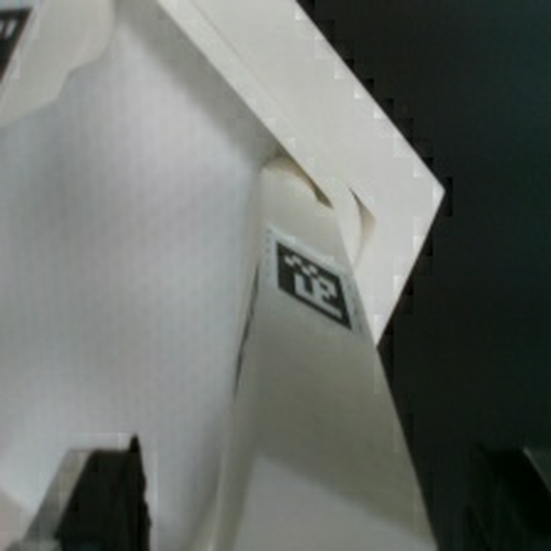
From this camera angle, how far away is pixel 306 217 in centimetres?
14.4

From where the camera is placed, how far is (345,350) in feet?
0.298

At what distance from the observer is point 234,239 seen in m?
0.191

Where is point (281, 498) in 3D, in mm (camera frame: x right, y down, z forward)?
(0, 19, 59)

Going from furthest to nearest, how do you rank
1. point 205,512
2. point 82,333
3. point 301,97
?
point 205,512, point 82,333, point 301,97

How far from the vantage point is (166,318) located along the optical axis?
0.197 m

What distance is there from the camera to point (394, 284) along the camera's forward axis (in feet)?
0.558

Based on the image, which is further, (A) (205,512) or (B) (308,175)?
(A) (205,512)

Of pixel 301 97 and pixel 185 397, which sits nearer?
pixel 301 97

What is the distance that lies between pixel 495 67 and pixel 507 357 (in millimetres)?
89

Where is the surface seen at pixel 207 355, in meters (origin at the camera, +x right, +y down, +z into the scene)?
(-0.037, 0.025, 0.202)

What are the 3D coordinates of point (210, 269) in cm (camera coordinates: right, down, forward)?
(-3.4, -0.1, 19.3)

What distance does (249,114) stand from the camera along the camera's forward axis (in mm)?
180

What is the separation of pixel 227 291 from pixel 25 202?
96 mm

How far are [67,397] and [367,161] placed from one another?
164 millimetres

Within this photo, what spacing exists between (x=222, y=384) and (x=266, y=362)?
0.444 feet

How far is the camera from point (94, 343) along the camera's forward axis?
197 mm

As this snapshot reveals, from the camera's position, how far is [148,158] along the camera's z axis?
18.0cm

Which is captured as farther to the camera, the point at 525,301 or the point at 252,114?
the point at 525,301

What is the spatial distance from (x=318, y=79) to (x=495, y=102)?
9.4 cm

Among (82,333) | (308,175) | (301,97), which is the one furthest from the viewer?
(82,333)

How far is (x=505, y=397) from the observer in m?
0.218
